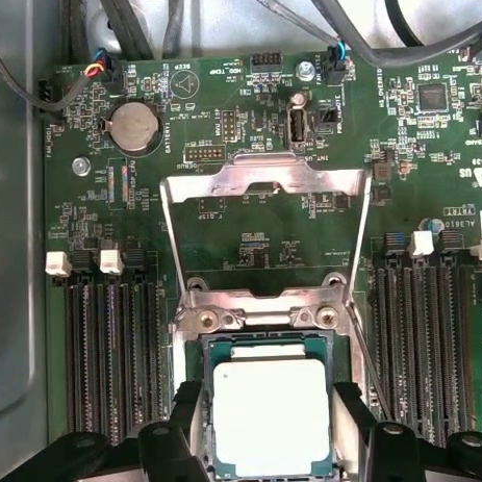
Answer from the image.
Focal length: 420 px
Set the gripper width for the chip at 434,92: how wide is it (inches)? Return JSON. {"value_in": 0.5}
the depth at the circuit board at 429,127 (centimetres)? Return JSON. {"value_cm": 16.8}
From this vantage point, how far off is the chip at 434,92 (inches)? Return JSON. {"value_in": 6.6}
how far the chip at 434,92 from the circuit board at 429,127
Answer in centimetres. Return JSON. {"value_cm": 1.5}
